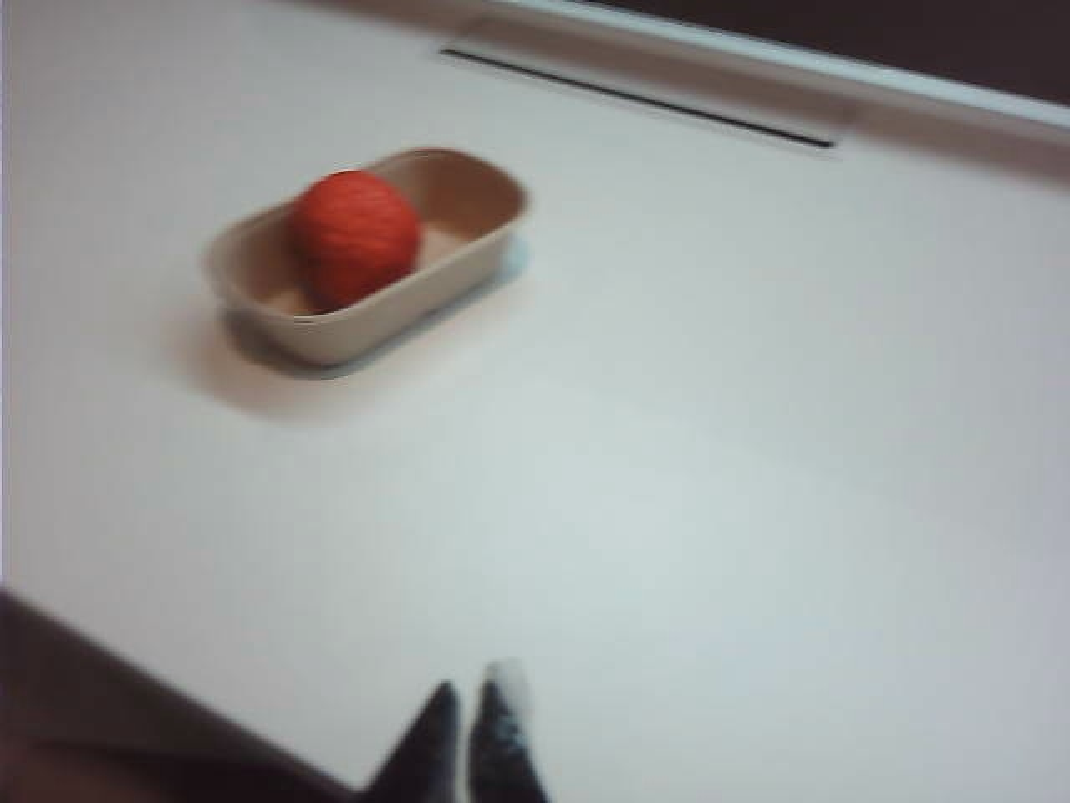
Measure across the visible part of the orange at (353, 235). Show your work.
True size ≈ 7.1 cm
Edge pixels: (298, 256), (417, 211)
Apparent size = √((417 - 298)² + (256 - 211)²) = 127 px
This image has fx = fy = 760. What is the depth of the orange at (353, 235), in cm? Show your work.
Depth = focal length × true size / apparent size = 760 × 7.1 / 127 = 42.5 cm
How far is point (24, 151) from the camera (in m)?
0.577
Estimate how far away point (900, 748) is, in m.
0.295
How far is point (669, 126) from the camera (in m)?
0.637
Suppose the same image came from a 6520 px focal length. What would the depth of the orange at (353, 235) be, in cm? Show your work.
Depth = focal length × true size / apparent size = 6520 × 7.1 / 127 = 364.5 cm
